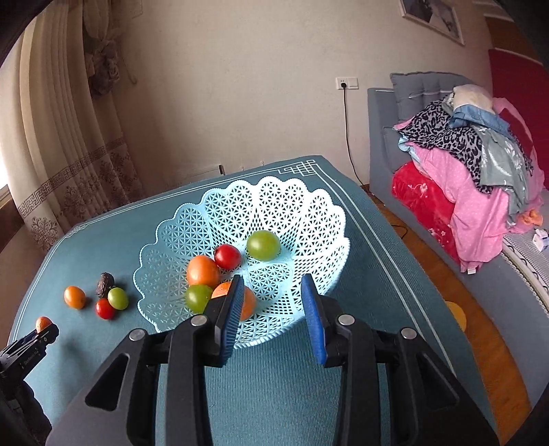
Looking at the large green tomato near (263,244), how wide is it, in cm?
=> 3.8 centimeters
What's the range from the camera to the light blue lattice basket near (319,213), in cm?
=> 22.1 centimeters
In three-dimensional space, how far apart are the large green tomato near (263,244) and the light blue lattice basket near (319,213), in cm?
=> 6.9 centimeters
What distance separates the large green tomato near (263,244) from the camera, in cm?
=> 21.9 centimeters
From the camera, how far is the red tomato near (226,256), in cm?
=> 21.9 centimeters
